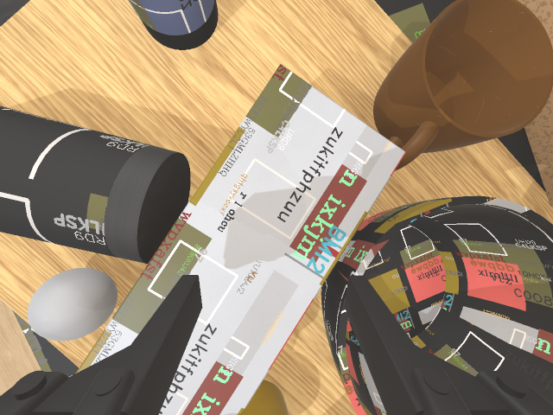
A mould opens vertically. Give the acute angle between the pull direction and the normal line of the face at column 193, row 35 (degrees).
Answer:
89°
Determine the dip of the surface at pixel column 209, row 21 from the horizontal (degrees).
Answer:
89°
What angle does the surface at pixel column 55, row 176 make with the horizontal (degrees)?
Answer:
8°
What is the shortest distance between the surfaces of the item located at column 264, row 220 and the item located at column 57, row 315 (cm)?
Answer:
1.5 cm
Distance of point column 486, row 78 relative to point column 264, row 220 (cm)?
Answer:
18.7 cm
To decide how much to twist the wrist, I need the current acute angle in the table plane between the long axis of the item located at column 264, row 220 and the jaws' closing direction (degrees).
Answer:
57°
